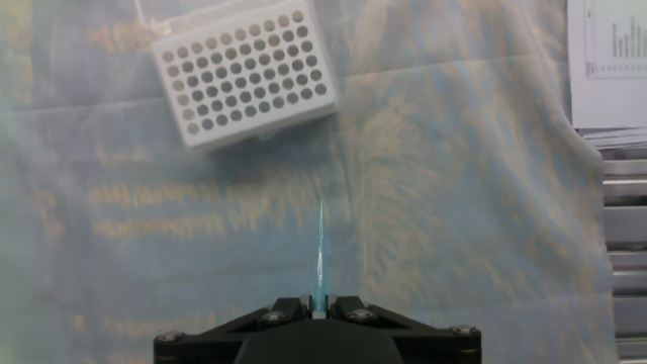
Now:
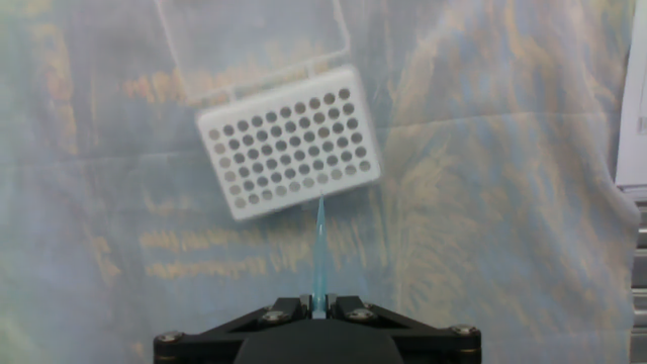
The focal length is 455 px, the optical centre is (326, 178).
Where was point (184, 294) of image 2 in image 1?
[133, 260]
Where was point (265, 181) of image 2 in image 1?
[219, 105]
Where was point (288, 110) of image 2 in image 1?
[243, 32]
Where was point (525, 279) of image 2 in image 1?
[494, 235]
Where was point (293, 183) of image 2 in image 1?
[249, 108]
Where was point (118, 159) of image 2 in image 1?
[73, 108]
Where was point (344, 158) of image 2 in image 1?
[299, 81]
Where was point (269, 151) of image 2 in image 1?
[224, 74]
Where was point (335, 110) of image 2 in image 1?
[289, 33]
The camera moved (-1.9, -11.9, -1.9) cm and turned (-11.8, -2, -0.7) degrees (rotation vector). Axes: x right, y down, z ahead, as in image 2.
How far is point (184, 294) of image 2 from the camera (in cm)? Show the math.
Match in image 1: (133, 260)
Lens distortion: small
With the camera's turn undone = (133, 260) rotated by (11.8, 2, 0.7) degrees = (154, 163)
Shift in y = 163 − 294 = -131 px
Pixels from centre = 163 − 178 = -15 px
Depth = (focal length × move down − pixels from centre × move ahead) / shift = (455 × (-11.9) − (-15) × (-1.9)) / (-131) = (-5414.5 − 28.5) / (-131) = -5443 / (-131) = 41.5 cm
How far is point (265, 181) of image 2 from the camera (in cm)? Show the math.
Match in image 1: (219, 105)
Lens distortion: small
With the camera's turn undone = (219, 105) rotated by (11.8, 2, 0.7) degrees = (232, 4)
Shift in y = 4 − 181 = -177 px
Pixels from centre = 4 − 178 = -174 px
Depth = (focal length × move down − pixels from centre × move ahead) / shift = (455 × (-11.9) − (-174) × (-1.9)) / (-177) = (-5414.5 − 330.6) / (-177) = -5745.1 / (-177) = 32.5 cm
